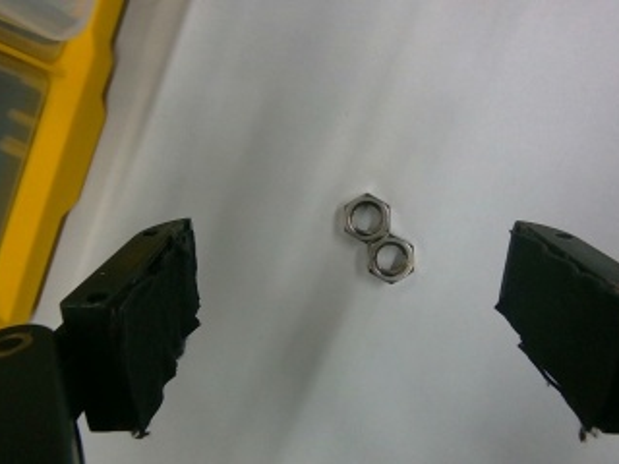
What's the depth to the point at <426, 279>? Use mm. 201 millimetres.
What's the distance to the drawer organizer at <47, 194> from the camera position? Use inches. 7.8 inches.
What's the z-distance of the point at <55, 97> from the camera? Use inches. 7.6 inches.
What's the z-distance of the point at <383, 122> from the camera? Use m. 0.199 metres.
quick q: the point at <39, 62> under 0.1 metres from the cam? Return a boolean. False
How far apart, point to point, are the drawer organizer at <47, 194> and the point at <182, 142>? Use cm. 6.7 centimetres.
